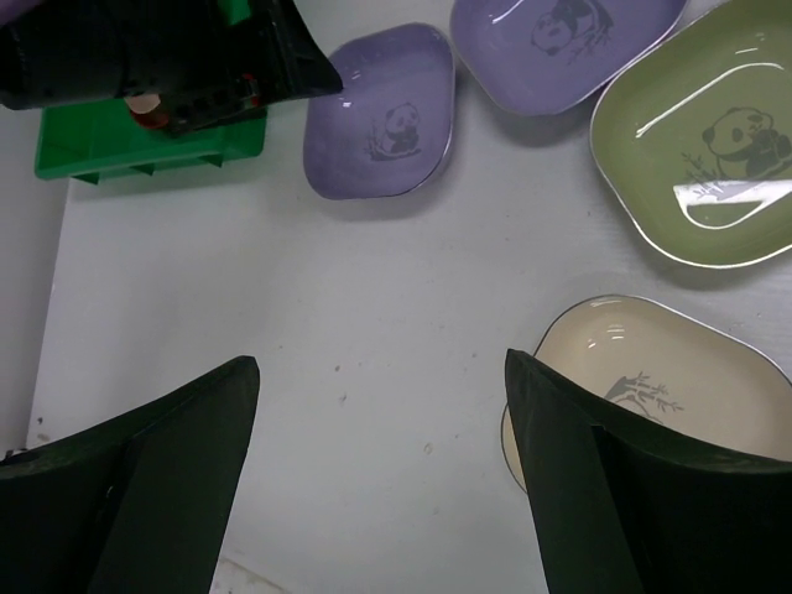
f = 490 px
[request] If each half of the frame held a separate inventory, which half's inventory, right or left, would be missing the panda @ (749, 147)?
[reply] Left.
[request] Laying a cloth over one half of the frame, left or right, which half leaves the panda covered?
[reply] Right.
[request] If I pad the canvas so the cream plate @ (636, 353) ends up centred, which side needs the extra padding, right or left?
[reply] Right.
